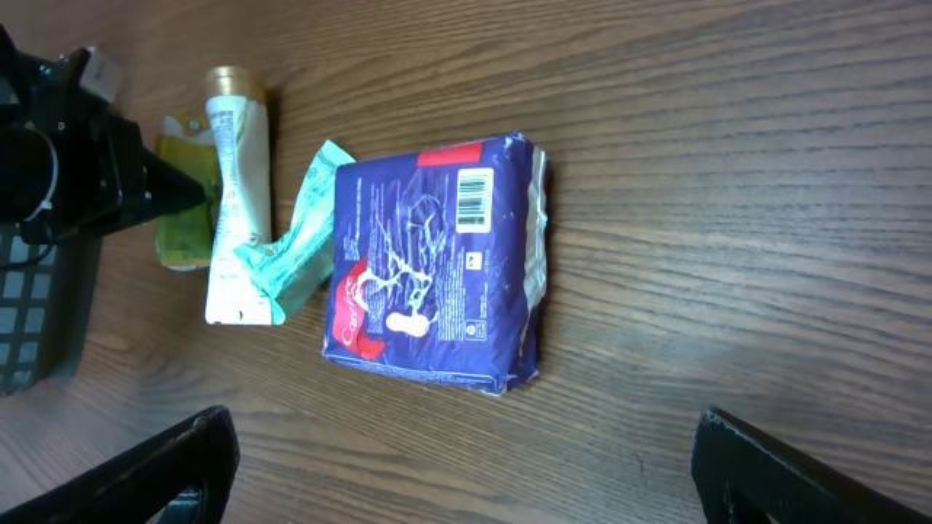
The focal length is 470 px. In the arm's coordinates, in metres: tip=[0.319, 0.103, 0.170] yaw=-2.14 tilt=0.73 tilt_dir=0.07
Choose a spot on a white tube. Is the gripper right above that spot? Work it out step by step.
White tube: at (238, 303)
Spot straight below the gripper: (620, 367)
Offset right in the picture ≈ -0.274 m
Offset up in the picture ≈ 0.036 m
Picture right, in the arm's axes = (cos(yaw), sin(yaw)) = (cos(-2.14), sin(-2.14)) = (-0.539, -0.842)
Picture up, in the arm's axes = (-sin(yaw), cos(yaw)) = (0.842, -0.539)
Move = offset right · picture right + offset up · picture up = -0.274 · (-0.539, -0.842) + 0.036 · (0.842, -0.539) = (0.178, 0.211) m
Target = tip + move = (0.319, 0.103) + (0.178, 0.211) = (0.497, 0.314) m
Length of the move = √(0.178² + 0.211²) = 0.276 m
Lined up (within 0.02 m)? 0.276 ≥ 0.02, so no
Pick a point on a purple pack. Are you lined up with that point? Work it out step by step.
Purple pack: at (439, 284)
Spot straight below the gripper: (620, 367)
Offset right in the picture ≈ -0.078 m
Offset up in the picture ≈ 0.043 m
Picture right, in the arm's axes = (cos(yaw), sin(yaw)) = (cos(-2.14), sin(-2.14)) = (-0.539, -0.842)
Picture up, in the arm's axes = (-sin(yaw), cos(yaw)) = (0.842, -0.539)
Move = offset right · picture right + offset up · picture up = -0.078 · (-0.539, -0.842) + 0.043 · (0.842, -0.539) = (0.078, 0.042) m
Target = tip + move = (0.319, 0.103) + (0.078, 0.042) = (0.397, 0.145) m
Length of the move = √(0.078² + 0.042²) = 0.089 m
Lined up (within 0.02 m)? 0.089 ≥ 0.02, so no
